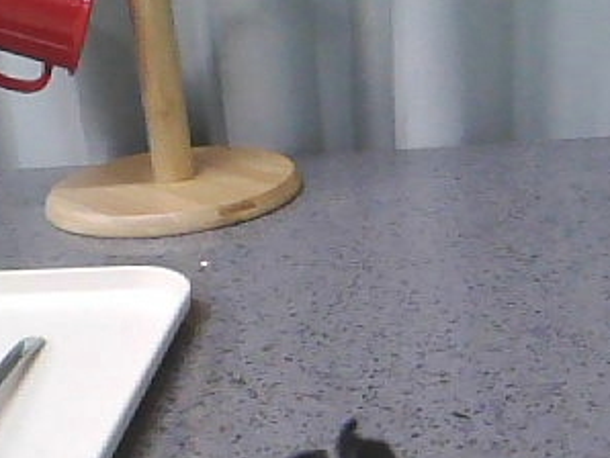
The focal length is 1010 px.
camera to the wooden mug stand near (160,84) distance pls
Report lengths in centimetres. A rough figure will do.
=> 58 centimetres.
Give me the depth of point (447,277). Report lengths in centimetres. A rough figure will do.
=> 45 centimetres.
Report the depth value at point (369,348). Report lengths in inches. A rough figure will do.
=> 15 inches.
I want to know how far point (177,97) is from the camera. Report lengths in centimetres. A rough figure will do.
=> 58 centimetres.
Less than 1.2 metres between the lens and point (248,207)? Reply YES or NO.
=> YES.
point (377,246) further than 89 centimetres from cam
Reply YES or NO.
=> NO.
